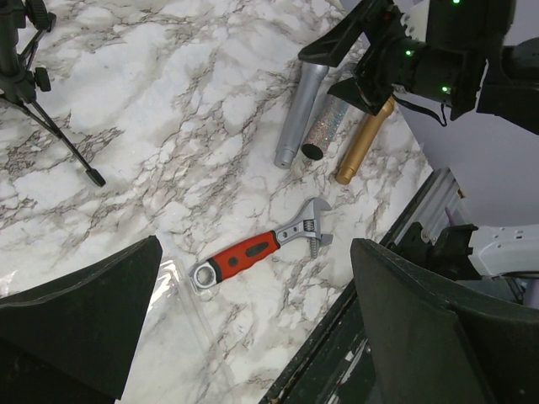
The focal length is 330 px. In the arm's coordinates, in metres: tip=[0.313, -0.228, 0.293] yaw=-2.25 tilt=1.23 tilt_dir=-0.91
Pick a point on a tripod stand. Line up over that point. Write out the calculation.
Tripod stand: at (19, 83)
Going straight down, the gripper lands at: (134, 280)
Offset right in the picture ≈ -0.129 m
Offset up in the picture ≈ 0.160 m
Picture right, in the arm's axes = (cos(yaw), sin(yaw)) = (cos(-2.25), sin(-2.25)) = (-0.628, -0.778)
Picture up, in the arm's axes = (-sin(yaw), cos(yaw)) = (0.778, -0.628)
Move = offset right · picture right + offset up · picture up = -0.129 · (-0.628, -0.778) + 0.160 · (0.778, -0.628) = (0.205, 0.000) m
Target = tip + move = (0.313, -0.228) + (0.205, 0.000) = (0.518, -0.228) m
Distance to move = √(0.205² + 0.000²) = 0.205 m
Already lined up (within 0.02 m)? 0.205 ≥ 0.02, so no
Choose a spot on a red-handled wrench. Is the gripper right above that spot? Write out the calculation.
Red-handled wrench: at (242, 256)
Going straight down, the gripper lands at: (134, 280)
Offset right in the picture ≈ 0.127 m
Offset up in the picture ≈ 0.035 m
Picture right, in the arm's axes = (cos(yaw), sin(yaw)) = (cos(-2.25), sin(-2.25)) = (-0.628, -0.778)
Picture up, in the arm's axes = (-sin(yaw), cos(yaw)) = (0.778, -0.628)
Move = offset right · picture right + offset up · picture up = 0.127 · (-0.628, -0.778) + 0.035 · (0.778, -0.628) = (-0.053, -0.121) m
Target = tip + move = (0.313, -0.228) + (-0.053, -0.121) = (0.260, -0.349) m
Distance to move = √((-0.053)² + (-0.121)²) = 0.132 m
Lined up (within 0.02 m)? 0.132 ≥ 0.02, so no
